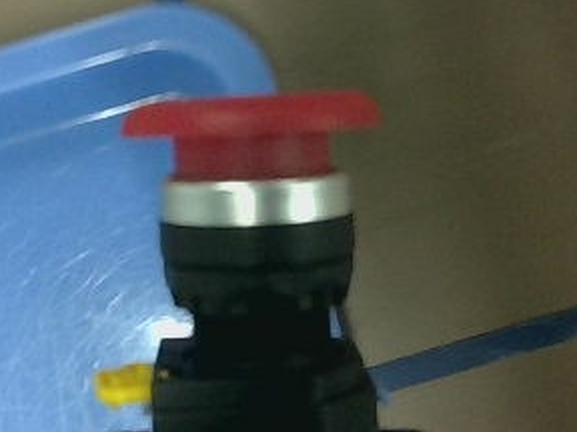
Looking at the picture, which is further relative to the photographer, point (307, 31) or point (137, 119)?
point (307, 31)

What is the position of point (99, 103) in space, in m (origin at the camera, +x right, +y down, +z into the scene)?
(-0.067, -0.040, 0.324)

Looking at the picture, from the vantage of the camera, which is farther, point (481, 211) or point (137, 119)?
point (481, 211)

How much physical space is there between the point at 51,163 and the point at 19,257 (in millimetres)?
36

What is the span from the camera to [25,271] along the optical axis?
331 mm

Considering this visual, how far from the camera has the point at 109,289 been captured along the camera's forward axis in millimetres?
332

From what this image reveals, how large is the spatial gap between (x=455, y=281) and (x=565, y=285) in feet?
0.12

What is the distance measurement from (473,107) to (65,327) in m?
0.17

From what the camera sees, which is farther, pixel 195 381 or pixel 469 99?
pixel 469 99

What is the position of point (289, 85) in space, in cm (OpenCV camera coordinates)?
(0.0, -4.7, 33.2)

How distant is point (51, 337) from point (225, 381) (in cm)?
21.6

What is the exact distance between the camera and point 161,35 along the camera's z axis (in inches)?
11.94

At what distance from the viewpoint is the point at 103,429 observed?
0.33 metres

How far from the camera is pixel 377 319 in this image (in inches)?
13.24

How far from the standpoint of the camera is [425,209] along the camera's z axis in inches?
13.19

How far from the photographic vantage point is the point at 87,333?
332 mm

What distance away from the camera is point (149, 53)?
0.997 feet

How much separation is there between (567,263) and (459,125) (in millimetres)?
61

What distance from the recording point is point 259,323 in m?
0.13

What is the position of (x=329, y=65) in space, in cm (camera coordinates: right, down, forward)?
(1.5, -5.4, 33.2)
